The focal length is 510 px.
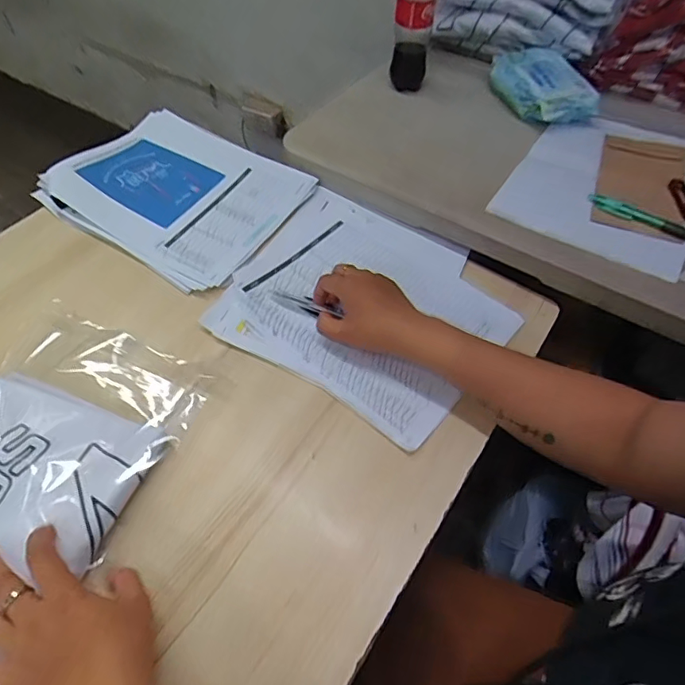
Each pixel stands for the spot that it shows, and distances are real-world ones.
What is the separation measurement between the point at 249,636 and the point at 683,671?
0.292 meters

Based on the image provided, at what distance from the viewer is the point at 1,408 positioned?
0.458m

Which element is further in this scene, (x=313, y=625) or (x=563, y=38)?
(x=563, y=38)

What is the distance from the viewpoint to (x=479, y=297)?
1.967 ft

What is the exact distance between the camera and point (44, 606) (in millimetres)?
346

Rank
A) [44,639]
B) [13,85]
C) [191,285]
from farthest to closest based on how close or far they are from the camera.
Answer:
1. [13,85]
2. [191,285]
3. [44,639]

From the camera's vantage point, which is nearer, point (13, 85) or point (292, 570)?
point (292, 570)

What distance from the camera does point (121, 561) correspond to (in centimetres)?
41.2

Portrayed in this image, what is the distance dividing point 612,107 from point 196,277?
64.8 centimetres

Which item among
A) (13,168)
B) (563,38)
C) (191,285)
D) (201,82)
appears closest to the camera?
(191,285)

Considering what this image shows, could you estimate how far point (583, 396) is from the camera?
0.437 metres

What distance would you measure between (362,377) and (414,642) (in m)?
0.257

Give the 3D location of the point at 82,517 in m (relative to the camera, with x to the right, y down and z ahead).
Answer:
(-0.209, 0.141, 0.413)

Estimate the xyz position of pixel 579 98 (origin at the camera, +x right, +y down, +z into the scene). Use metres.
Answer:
(0.335, -0.344, 0.727)

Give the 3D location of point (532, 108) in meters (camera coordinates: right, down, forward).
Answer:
(0.267, -0.329, 0.724)

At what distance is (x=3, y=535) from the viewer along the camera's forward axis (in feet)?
1.309

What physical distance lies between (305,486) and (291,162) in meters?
0.451

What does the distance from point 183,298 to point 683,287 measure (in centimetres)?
53.9

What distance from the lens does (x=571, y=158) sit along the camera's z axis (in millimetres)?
682

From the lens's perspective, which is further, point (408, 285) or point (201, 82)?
point (201, 82)

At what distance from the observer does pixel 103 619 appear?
1.129ft

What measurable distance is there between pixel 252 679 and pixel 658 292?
524mm

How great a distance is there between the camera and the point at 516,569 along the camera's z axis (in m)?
0.782
